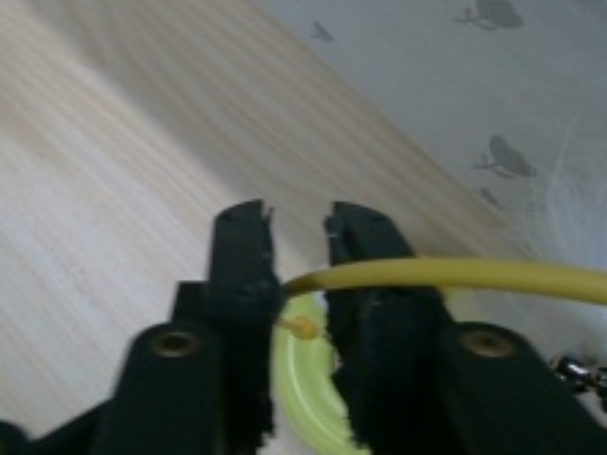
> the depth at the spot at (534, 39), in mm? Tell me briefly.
The camera is separated from the spot at (534, 39) by 137 millimetres.
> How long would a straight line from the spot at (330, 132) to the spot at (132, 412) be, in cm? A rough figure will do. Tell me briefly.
Measured point to point, the spot at (330, 132) and the spot at (132, 412) are 25 centimetres apart.
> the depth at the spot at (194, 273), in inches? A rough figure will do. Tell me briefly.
From the viewpoint of this photo, the spot at (194, 273) is 12 inches away.
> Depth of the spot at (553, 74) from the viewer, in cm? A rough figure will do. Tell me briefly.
Relative to the camera, the spot at (553, 74) sits at a depth of 14 centimetres.
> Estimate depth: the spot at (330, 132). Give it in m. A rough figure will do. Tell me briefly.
From where the picture was taken, the spot at (330, 132) is about 0.30 metres away.
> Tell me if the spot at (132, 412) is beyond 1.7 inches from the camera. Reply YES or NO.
YES
